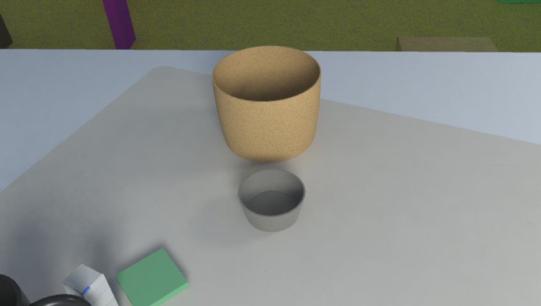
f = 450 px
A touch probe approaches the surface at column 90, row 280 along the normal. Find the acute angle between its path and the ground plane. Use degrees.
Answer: 89
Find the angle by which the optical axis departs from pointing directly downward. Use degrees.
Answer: 50
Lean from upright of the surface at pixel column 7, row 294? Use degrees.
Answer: 0
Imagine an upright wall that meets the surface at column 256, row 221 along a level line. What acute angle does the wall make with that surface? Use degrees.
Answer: 11
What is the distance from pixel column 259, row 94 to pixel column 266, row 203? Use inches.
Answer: 7
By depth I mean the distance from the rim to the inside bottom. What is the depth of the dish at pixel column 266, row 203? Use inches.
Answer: 1
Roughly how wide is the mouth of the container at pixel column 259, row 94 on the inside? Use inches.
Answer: 5
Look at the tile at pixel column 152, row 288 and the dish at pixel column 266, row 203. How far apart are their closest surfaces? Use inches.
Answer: 3
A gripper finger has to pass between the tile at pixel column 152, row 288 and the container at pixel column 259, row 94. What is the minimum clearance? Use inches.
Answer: 6
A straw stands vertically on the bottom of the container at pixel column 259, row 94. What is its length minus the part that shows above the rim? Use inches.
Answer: 3
